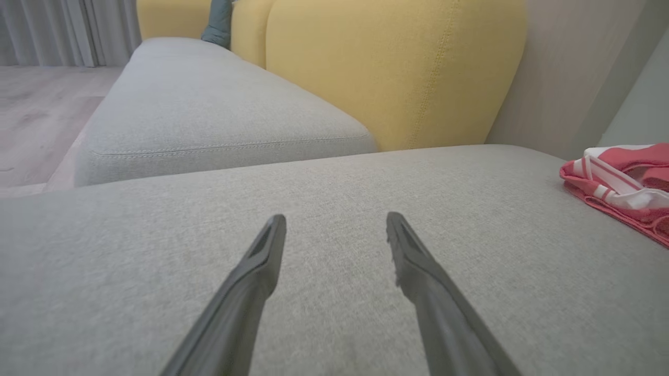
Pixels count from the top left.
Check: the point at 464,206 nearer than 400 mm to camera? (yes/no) yes
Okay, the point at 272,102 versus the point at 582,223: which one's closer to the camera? Looks like the point at 582,223.
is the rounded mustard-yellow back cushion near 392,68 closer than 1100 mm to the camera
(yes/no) yes
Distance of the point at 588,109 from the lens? Estimated at 534 mm.
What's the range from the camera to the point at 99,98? Its depth is about 1620 mm.
